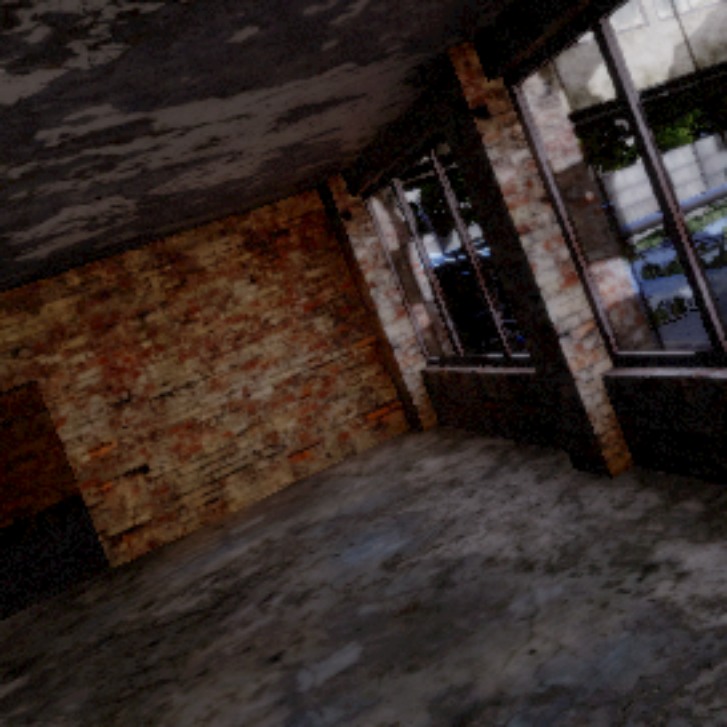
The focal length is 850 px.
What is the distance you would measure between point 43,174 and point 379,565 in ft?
11.1

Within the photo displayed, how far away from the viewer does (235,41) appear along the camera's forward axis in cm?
408

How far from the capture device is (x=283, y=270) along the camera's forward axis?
1052 centimetres

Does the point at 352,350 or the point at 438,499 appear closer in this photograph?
the point at 438,499

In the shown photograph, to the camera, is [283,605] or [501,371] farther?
[501,371]

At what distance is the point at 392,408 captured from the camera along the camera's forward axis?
10.8 meters

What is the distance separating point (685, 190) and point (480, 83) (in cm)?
3831

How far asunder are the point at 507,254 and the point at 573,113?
28.3ft

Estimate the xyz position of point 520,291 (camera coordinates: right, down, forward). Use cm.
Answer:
(117, -54, 609)

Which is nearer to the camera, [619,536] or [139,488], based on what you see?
[619,536]

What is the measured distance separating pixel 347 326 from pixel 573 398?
506 centimetres

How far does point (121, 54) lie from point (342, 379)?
712cm

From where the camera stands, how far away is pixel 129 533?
10.2 meters

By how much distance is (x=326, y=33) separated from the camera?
441 centimetres

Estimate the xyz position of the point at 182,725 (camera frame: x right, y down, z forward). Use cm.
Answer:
(-92, 192, 519)

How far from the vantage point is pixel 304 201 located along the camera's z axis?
10.6 m

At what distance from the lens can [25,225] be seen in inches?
265

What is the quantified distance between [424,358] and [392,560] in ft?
13.9

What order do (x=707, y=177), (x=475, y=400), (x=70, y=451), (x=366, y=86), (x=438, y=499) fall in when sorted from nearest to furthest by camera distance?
(x=366, y=86), (x=438, y=499), (x=475, y=400), (x=70, y=451), (x=707, y=177)

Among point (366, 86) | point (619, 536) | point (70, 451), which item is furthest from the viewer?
point (70, 451)

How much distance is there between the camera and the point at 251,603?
679cm

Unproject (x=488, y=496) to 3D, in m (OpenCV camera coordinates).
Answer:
(1.02, 1.00, 6.76)

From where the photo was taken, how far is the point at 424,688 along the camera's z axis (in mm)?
4295
